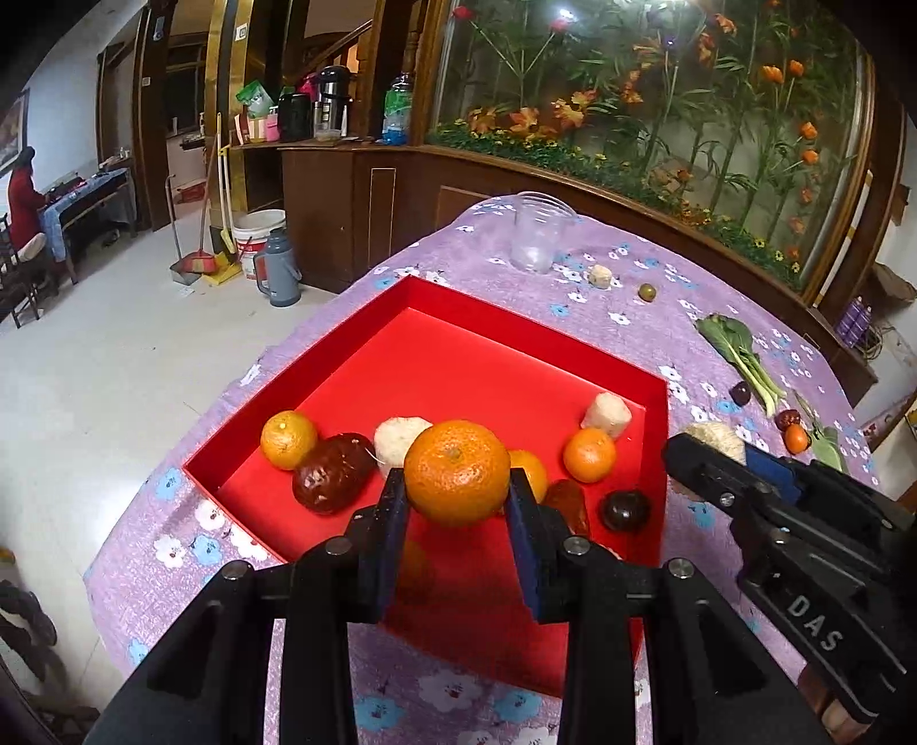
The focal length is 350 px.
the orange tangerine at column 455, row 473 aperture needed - 33 mm.
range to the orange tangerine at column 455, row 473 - 103 mm.
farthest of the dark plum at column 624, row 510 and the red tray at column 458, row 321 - The red tray.
